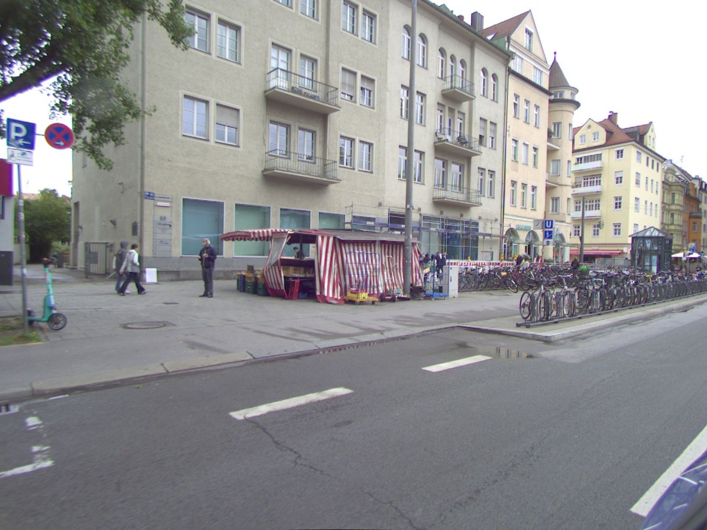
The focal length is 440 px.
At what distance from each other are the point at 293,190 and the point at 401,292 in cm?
1118

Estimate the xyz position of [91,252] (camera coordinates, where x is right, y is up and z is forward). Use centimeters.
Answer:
(-1337, 61, 2193)

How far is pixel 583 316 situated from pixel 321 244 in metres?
7.44

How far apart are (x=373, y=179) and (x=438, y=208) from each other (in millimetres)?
6871

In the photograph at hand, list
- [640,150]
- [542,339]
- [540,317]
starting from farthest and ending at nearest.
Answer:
[640,150], [540,317], [542,339]

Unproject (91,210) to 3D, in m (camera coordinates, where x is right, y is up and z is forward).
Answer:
(-15.73, 3.17, 25.80)

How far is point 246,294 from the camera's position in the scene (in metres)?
14.5

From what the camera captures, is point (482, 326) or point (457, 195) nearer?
point (482, 326)

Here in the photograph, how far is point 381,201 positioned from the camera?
28.0m

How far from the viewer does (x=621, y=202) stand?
2487 inches

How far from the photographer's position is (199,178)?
19878mm

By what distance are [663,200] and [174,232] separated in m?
78.1

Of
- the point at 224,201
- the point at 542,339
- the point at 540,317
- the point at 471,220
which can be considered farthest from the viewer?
the point at 471,220

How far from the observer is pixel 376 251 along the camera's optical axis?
1460 centimetres

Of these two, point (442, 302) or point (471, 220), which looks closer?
point (442, 302)

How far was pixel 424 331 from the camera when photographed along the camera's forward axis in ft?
29.6

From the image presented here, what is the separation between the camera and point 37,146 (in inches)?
265

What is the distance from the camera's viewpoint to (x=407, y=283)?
581 inches

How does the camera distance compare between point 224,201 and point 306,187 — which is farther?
point 306,187

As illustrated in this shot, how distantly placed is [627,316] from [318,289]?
836 cm

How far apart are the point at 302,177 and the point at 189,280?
793 centimetres

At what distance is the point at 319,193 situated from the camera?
81.0ft

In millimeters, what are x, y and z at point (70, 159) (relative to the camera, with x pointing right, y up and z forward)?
(-19995, 7192, 30307)
